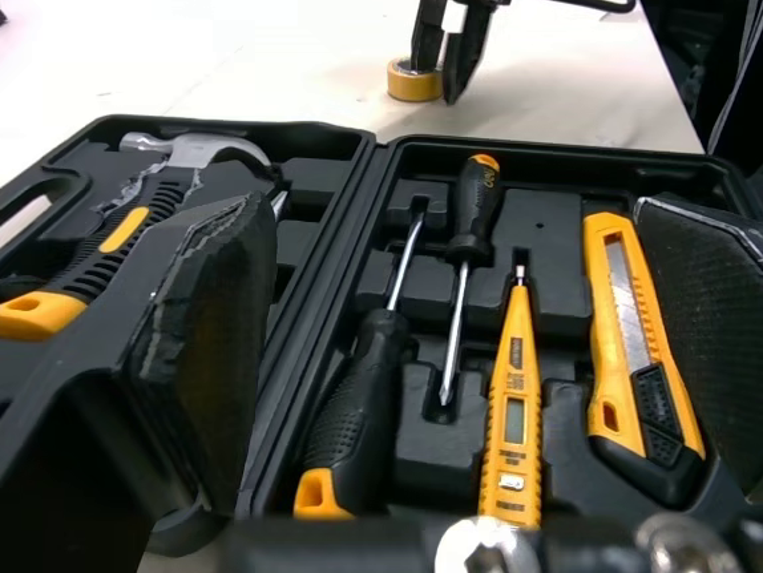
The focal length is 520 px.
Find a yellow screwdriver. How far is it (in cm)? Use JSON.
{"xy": [509, 496], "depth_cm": 15.7}
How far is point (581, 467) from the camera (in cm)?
16.4
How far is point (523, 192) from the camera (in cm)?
27.5
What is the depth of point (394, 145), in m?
0.287
